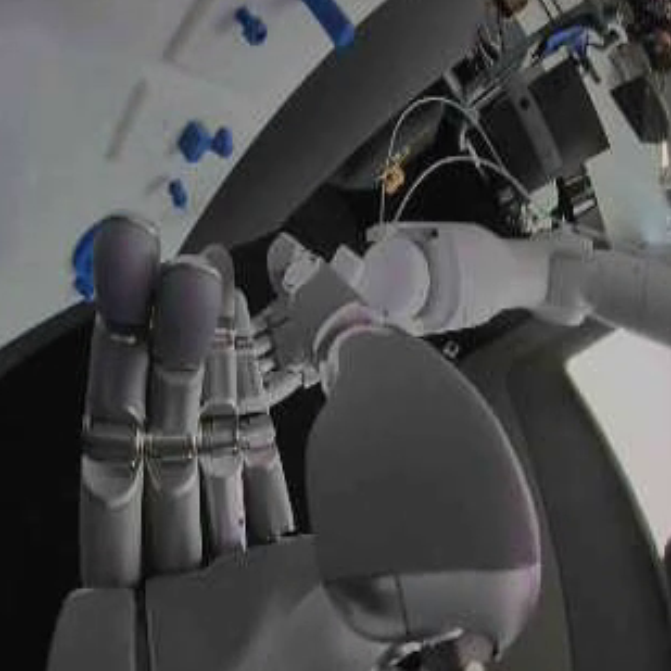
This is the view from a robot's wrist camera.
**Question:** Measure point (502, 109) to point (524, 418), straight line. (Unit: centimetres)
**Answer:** 162.7 centimetres

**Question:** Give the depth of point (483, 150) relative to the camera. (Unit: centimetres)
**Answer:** 107.9 centimetres

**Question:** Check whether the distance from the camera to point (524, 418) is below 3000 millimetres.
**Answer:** Yes

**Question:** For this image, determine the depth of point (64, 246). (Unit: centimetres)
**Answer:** 16.2 centimetres

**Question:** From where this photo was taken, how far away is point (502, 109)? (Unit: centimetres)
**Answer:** 96.5 centimetres

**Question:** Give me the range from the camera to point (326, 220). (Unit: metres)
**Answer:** 2.138 metres

